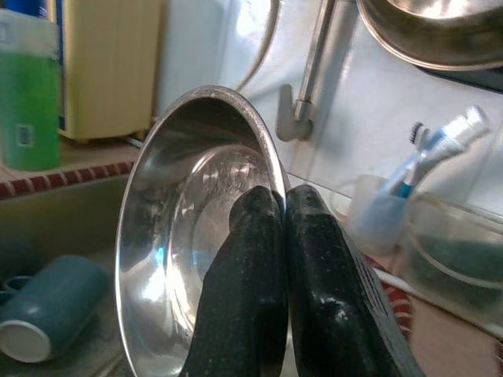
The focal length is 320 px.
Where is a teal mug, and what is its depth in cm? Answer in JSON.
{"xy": [47, 315], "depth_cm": 31.9}
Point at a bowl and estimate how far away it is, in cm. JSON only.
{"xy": [181, 228], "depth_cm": 20.5}
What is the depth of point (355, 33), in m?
0.401
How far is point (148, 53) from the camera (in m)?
0.526
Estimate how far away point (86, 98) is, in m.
0.448
